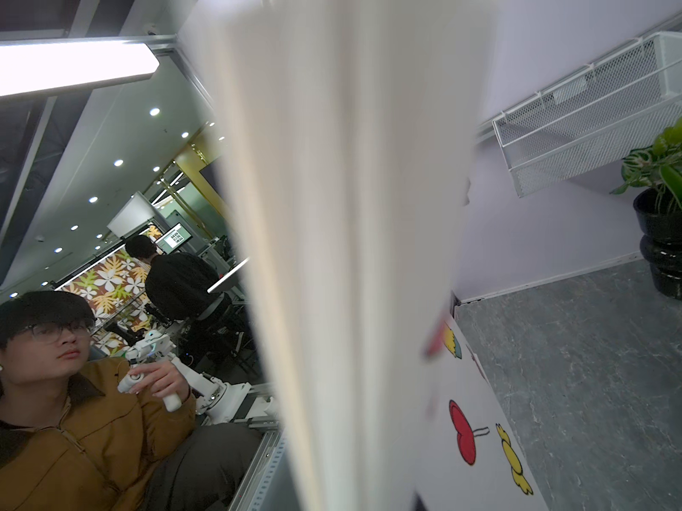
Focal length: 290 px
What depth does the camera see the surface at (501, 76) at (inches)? Around 20.7 inches
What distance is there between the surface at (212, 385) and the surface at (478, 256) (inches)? Around 39.5 inches
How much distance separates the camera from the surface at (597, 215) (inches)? Around 22.5 inches
